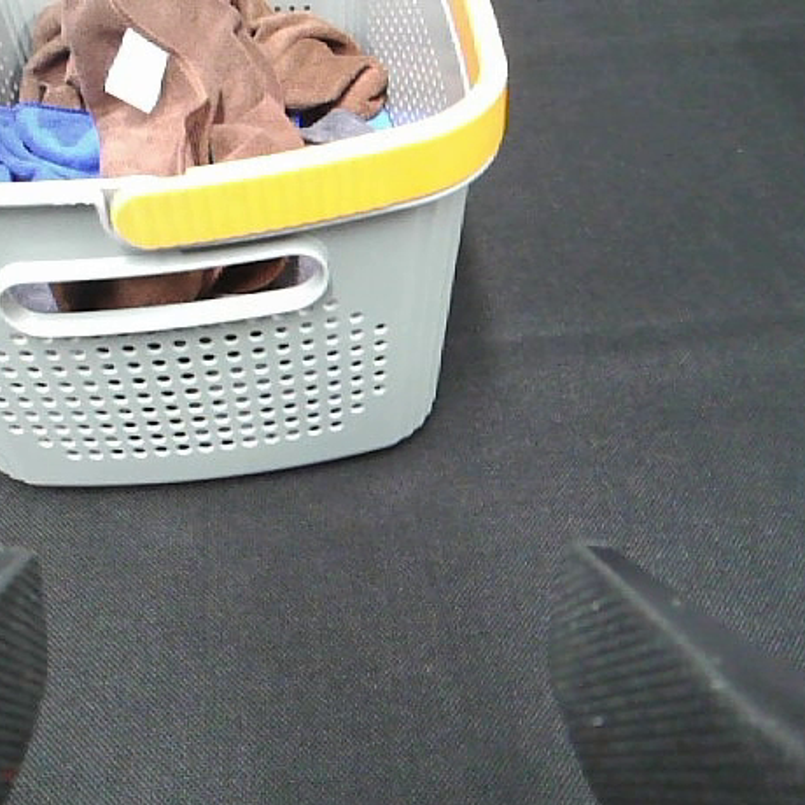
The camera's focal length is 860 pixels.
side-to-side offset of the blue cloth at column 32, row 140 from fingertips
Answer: left: 14.2 centimetres
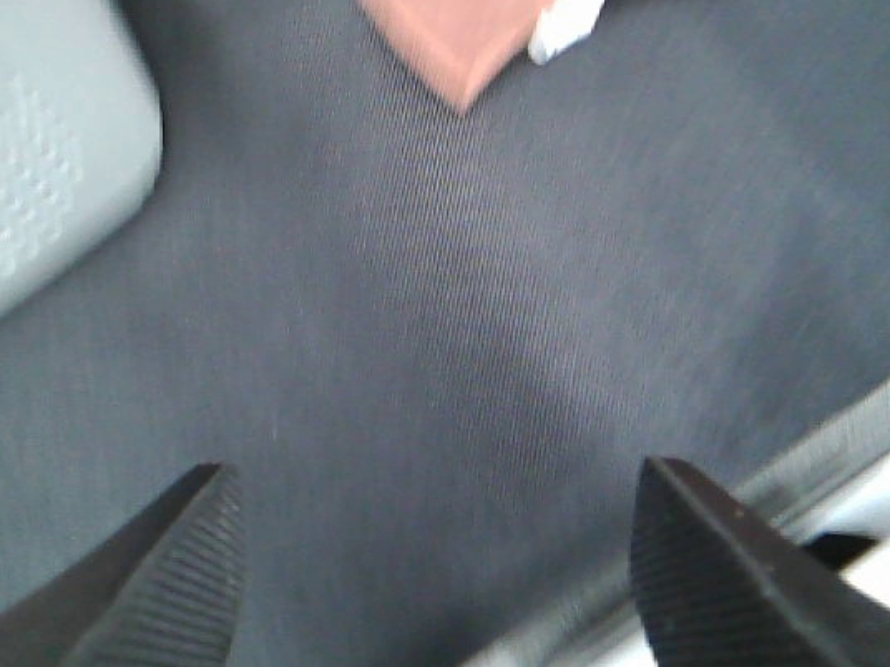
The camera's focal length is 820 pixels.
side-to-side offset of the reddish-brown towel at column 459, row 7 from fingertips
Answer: right: 1.5 centimetres
